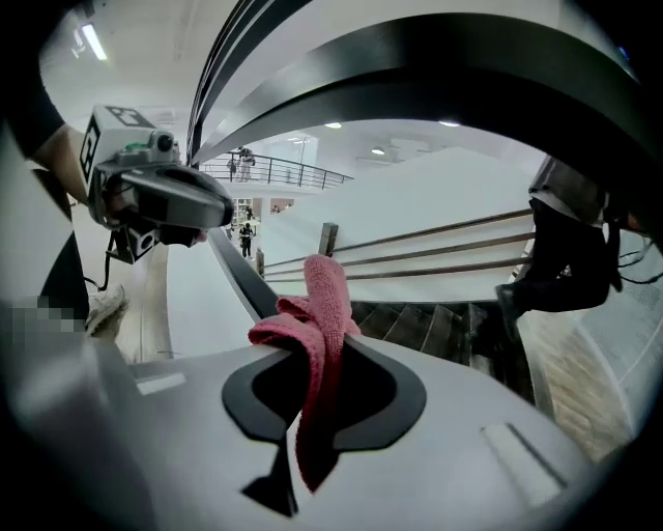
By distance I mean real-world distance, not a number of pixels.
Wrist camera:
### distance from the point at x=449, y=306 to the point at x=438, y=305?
8.0 centimetres

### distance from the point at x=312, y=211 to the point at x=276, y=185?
313.3 centimetres

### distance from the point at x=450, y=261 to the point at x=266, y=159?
494.4 centimetres

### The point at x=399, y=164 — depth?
113.7 centimetres

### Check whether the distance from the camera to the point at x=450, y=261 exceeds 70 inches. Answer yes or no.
no

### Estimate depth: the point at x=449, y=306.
98.8 centimetres

